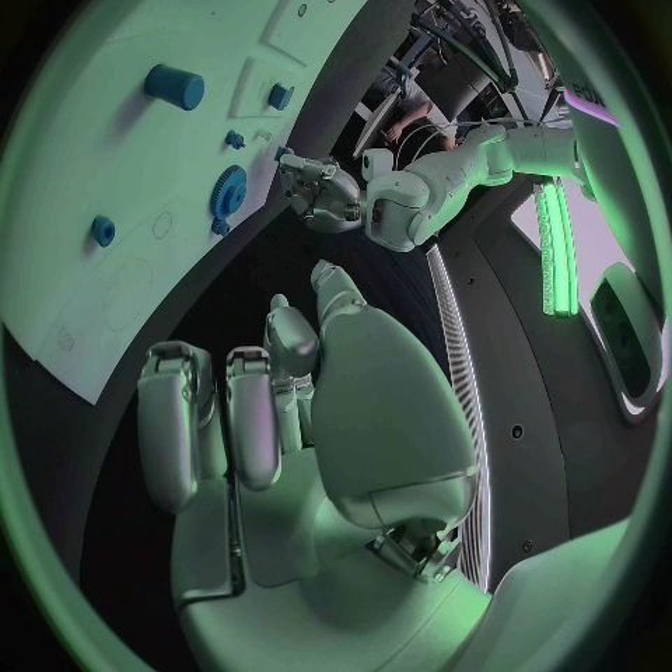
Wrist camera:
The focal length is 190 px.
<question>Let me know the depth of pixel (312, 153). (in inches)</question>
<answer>The depth is 16.9 inches.</answer>
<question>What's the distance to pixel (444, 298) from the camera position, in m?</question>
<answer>I'd say 2.021 meters.</answer>
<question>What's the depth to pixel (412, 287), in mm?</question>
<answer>Its depth is about 1791 millimeters.</answer>
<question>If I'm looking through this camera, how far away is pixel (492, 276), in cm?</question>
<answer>Roughly 152.5 centimeters.</answer>
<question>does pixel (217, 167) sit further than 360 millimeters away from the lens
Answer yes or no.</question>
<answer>no</answer>
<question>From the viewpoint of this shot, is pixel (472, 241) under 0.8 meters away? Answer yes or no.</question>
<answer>no</answer>
